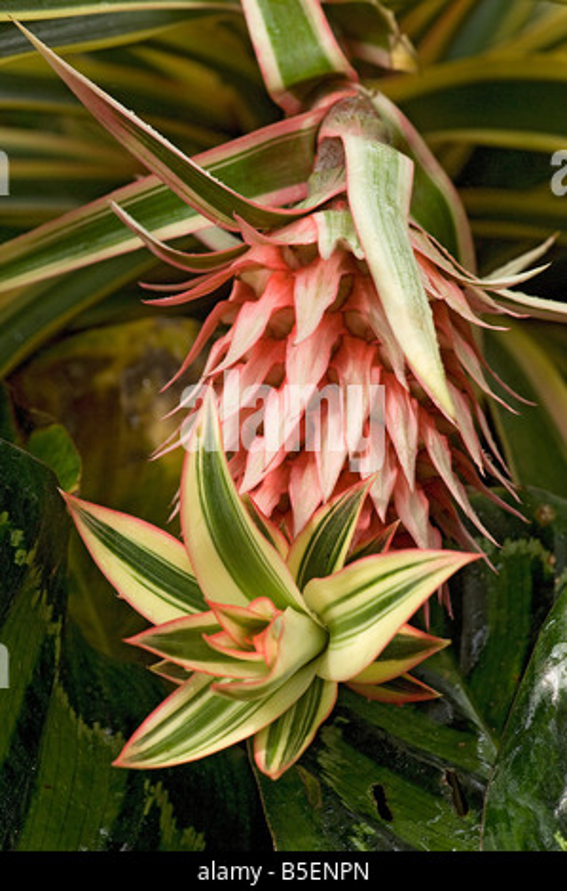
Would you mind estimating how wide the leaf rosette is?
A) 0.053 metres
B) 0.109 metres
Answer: B
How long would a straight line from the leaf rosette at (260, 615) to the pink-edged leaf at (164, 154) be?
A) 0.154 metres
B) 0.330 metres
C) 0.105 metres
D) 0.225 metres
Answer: A
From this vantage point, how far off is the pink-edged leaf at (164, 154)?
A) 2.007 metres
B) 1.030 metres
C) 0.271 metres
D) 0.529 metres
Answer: D
